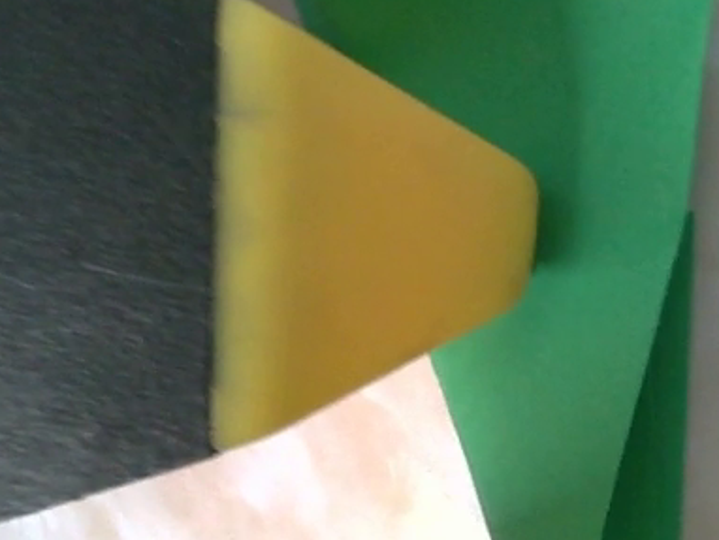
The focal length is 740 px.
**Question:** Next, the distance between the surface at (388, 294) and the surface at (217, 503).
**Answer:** Approx. 0.097 m

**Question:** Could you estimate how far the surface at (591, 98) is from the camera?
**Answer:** Approx. 0.084 m

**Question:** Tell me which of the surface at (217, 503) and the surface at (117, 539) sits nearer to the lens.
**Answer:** The surface at (217, 503)

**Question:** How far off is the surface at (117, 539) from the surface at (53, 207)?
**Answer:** Approx. 0.148 m

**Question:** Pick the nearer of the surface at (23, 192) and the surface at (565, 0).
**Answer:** The surface at (23, 192)

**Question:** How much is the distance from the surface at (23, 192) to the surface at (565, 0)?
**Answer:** Approx. 0.062 m

